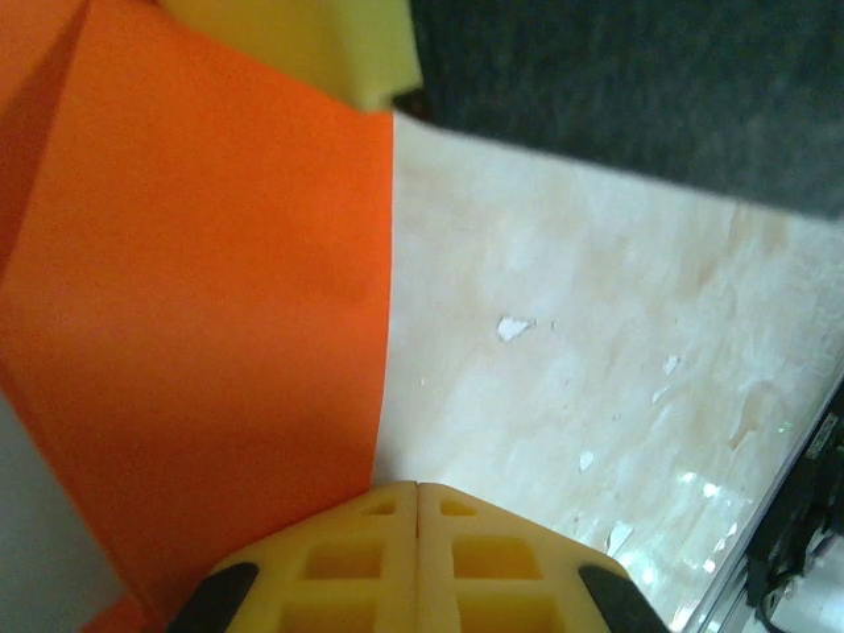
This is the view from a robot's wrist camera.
In the wrist camera image, the vertical offset of the orange paper at <194, 290> from the gripper's pointing line is 48 mm up.
The side-to-side move that centers the gripper on the orange paper at <194, 290> is 27 mm to the left.
Looking through the camera, the orange paper at <194, 290> is about 63 mm away.
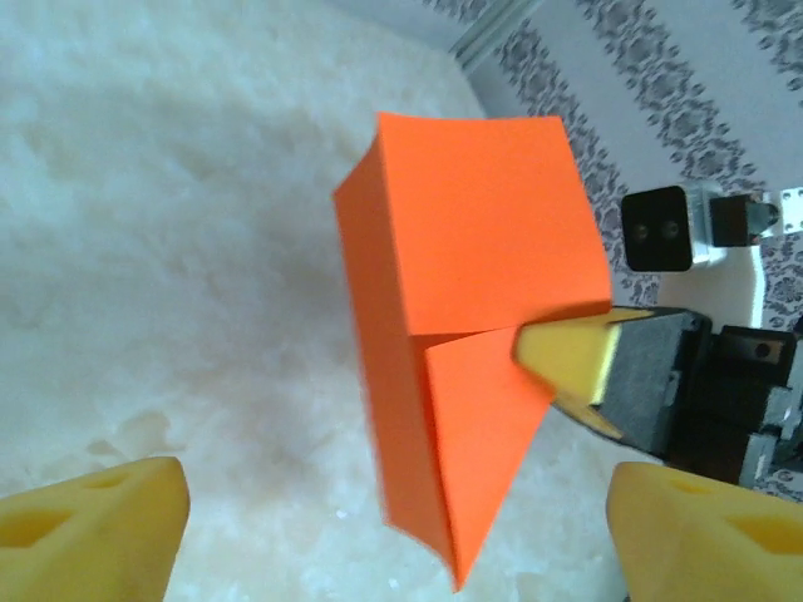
In the wrist camera image, the vertical offset of the orange paper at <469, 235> from the gripper's pointing line is 7 mm up.
The side-to-side move that centers the gripper on the orange paper is 30 mm to the right.
Looking through the camera, the orange paper is about 207 mm away.
